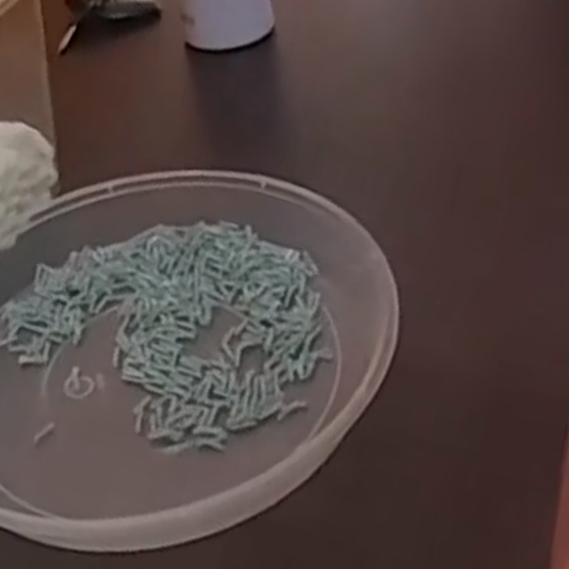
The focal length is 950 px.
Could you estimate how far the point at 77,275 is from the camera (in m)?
0.524

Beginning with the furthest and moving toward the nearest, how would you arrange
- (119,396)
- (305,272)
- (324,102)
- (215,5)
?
(324,102) > (215,5) > (305,272) > (119,396)

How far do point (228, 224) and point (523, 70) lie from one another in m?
0.386

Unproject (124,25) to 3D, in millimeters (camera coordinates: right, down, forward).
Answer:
(-137, -222, 800)

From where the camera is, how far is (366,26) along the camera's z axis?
777 mm

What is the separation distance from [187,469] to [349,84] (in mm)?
466

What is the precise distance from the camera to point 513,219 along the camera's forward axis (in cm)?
87.0

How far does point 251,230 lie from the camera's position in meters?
0.529

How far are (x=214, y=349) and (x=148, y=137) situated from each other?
14.76 inches

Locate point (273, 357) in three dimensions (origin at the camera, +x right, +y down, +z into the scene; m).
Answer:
(-0.005, 0.035, 0.462)

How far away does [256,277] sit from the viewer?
506 millimetres

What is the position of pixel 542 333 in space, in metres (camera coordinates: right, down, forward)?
(0.235, 0.044, 0.891)

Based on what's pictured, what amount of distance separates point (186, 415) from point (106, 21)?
0.471m

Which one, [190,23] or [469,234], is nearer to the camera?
[190,23]

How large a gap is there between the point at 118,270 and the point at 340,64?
348 mm

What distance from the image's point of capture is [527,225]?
872 mm

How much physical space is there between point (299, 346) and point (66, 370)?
0.118 meters

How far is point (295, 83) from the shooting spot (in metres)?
0.798

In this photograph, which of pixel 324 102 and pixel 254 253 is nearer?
pixel 254 253

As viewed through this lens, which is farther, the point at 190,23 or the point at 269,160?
the point at 269,160

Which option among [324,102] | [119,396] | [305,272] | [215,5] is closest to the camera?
[119,396]

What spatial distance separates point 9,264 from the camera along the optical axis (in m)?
0.550

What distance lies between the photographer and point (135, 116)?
79.3 centimetres
